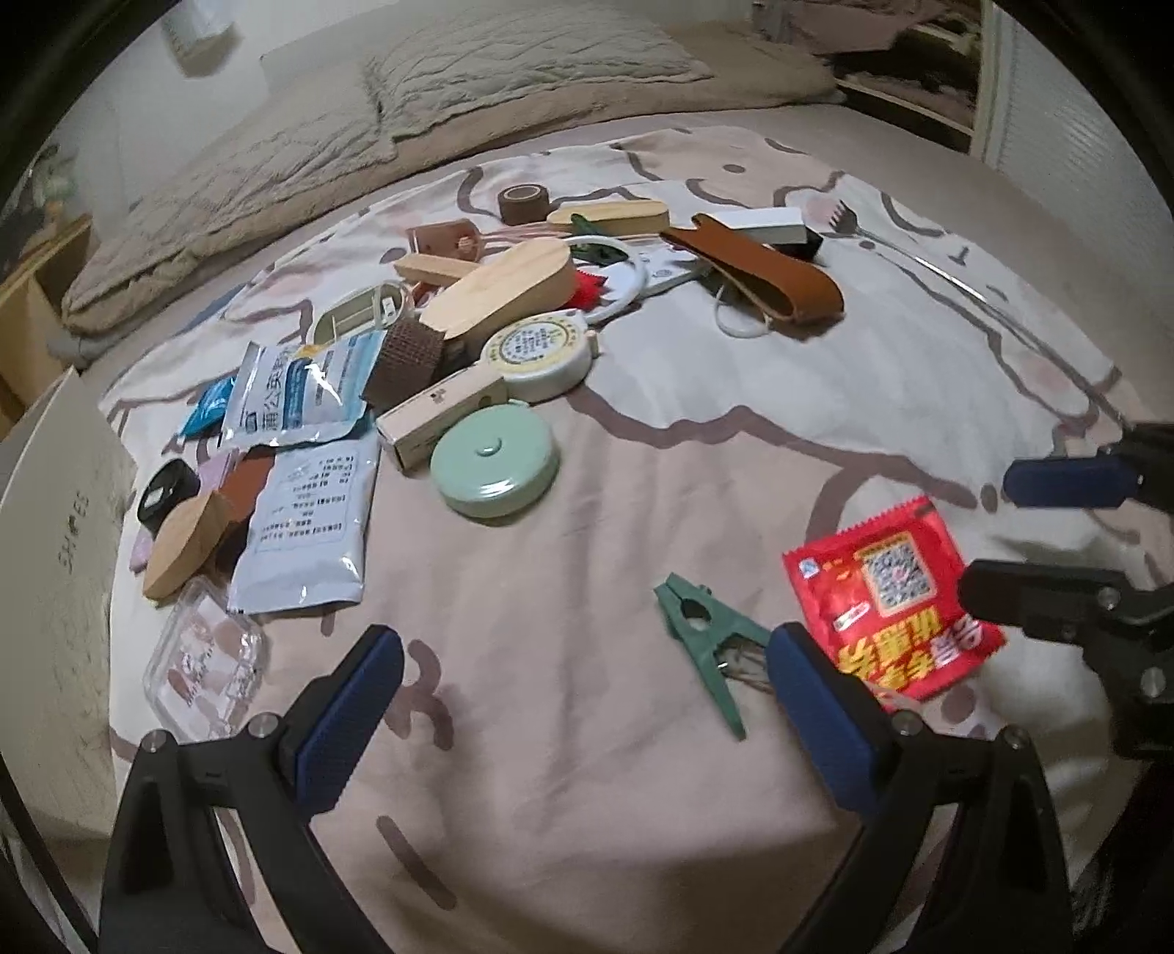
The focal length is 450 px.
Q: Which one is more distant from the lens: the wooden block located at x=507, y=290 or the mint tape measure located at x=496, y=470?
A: wooden block
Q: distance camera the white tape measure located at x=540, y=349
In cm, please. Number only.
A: 18.9
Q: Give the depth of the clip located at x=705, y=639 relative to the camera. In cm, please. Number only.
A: 12.2
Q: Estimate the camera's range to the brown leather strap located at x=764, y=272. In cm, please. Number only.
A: 18.8
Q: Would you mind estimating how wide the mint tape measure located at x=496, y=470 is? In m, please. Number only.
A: 0.048
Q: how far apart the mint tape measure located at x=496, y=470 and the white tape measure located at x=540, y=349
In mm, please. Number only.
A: 65
